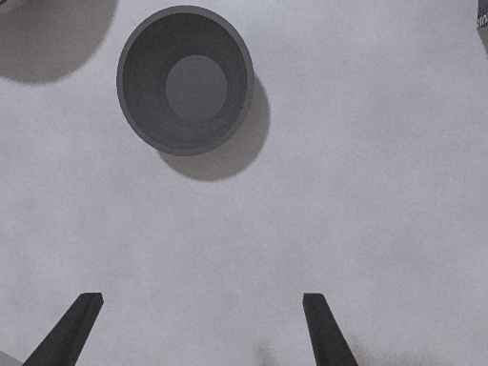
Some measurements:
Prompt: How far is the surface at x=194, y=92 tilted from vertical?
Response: 90 degrees.

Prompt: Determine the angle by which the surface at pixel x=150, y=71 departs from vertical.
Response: 40 degrees.

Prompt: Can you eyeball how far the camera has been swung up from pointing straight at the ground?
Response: 14 degrees.

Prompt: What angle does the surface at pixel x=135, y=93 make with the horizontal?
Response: 55 degrees.

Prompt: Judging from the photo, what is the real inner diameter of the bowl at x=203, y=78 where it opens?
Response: 9 centimeters.

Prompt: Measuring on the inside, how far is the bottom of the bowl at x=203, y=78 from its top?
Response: 3 centimeters.

